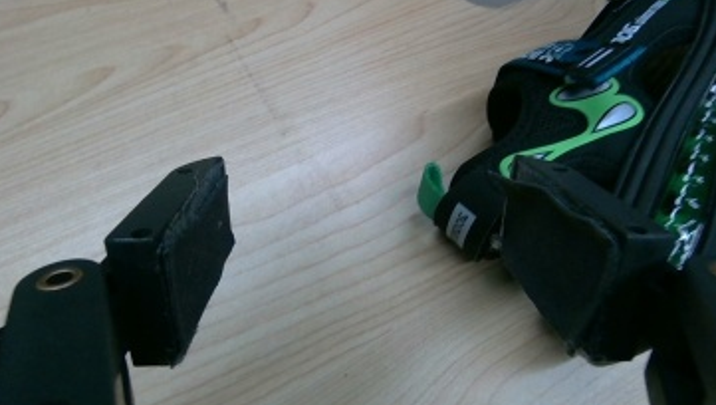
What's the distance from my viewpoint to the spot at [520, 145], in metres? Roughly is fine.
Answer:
0.16
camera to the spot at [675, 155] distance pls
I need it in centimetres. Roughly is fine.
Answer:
14
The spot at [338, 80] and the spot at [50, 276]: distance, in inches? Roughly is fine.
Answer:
7
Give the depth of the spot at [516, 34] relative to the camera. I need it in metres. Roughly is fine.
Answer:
0.26
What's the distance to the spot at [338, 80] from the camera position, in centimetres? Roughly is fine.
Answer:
23
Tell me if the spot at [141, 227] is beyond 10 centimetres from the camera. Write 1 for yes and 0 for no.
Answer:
0
